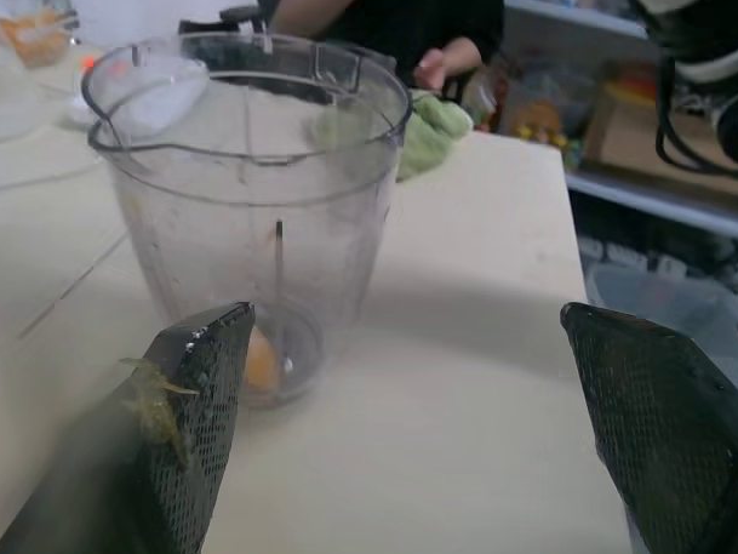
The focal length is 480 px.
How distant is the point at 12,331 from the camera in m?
0.301

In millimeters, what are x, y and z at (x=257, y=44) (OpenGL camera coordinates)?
(-55, 114, -233)

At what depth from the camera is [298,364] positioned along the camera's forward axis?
257 mm

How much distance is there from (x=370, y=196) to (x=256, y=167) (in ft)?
0.171

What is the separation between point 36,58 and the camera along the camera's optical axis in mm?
582

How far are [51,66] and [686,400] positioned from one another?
752 millimetres

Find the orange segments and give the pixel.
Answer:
(261, 358)

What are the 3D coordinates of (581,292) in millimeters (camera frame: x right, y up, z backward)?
(186, -14, -417)

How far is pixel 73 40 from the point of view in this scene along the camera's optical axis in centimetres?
64.5

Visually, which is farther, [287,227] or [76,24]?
[76,24]

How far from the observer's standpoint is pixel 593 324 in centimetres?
9.0

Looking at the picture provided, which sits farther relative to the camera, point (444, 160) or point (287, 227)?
point (444, 160)

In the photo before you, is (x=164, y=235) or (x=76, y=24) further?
(x=76, y=24)

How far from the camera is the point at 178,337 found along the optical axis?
0.072m

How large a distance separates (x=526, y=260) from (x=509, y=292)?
5.6 centimetres

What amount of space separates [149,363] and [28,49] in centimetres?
70.5

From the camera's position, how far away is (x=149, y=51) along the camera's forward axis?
20.0cm

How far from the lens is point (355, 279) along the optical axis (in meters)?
0.233
